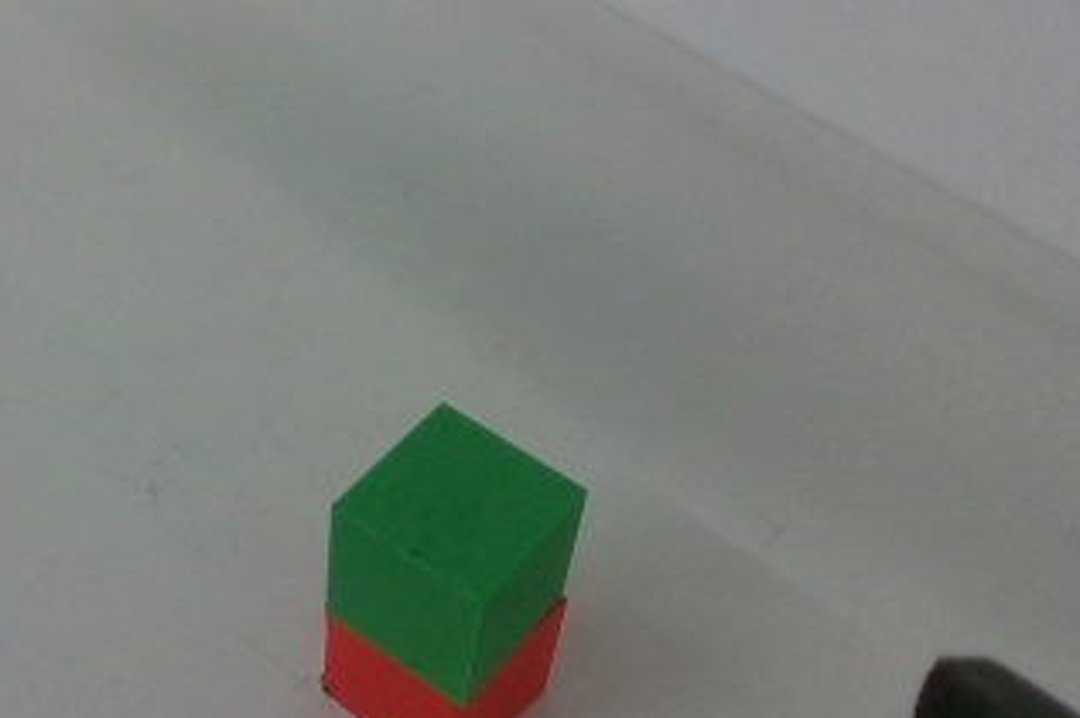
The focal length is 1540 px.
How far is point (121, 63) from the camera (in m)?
0.705
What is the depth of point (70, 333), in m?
0.591
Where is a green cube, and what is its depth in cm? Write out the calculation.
Pixel: (459, 517)
Opposite edges: (380, 646), (519, 450)
Size in pixels = √((519 - 380)² + (646 - 450)²) = 240 px
Physical size ≈ 6.7 cm
Distance from the camera = focal length × physical size / size in pixels = 1540 × 6.7 / 240 = 43.0 cm
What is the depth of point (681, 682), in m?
0.496
